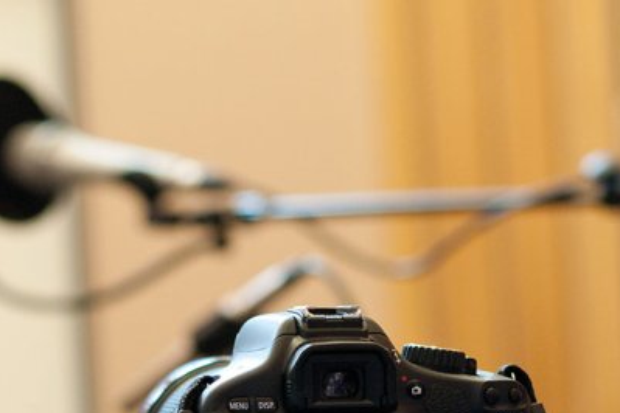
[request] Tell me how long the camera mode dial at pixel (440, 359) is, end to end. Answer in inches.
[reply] 1.1 in
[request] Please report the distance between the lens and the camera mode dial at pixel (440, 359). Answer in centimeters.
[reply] 85.4 cm
